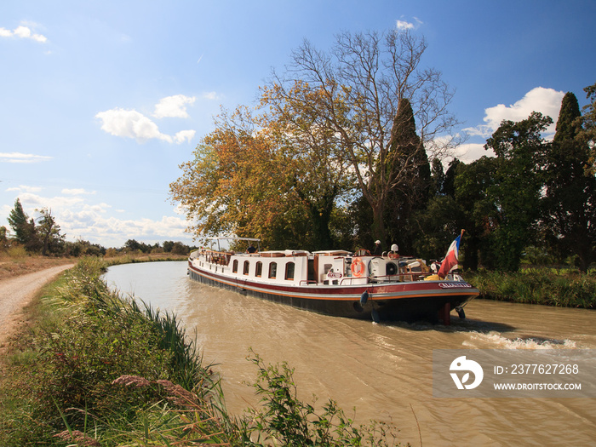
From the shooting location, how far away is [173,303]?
1703 centimetres

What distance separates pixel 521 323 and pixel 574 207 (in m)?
13.7

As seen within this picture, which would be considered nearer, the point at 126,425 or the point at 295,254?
the point at 126,425

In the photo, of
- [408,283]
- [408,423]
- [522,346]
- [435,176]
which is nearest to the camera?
[408,423]

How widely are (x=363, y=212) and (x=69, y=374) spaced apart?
23.7 meters

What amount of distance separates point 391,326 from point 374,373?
465cm

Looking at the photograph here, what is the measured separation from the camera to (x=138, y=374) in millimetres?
5074

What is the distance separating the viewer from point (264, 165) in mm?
23531

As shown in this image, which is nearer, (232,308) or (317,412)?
(317,412)

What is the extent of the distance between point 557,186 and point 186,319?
22474 millimetres

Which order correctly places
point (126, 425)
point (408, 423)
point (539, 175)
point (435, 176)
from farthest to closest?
point (435, 176)
point (539, 175)
point (408, 423)
point (126, 425)

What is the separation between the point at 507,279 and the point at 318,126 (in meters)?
13.3

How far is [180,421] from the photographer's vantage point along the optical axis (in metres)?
3.64

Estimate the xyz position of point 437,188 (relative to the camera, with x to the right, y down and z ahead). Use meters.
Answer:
(9.96, -2.50, 25.17)

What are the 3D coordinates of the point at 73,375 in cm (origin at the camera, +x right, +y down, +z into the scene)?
(-295, 199, 463)

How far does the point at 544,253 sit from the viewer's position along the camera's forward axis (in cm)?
2700

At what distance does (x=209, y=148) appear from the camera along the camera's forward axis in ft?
109

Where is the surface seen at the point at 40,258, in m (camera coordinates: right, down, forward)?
(-26.80, 3.63, 36.59)

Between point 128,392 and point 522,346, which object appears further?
point 522,346

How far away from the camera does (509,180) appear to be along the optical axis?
20328 millimetres

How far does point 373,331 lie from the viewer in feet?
37.1

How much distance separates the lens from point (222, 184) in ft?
89.3

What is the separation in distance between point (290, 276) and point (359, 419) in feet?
37.1
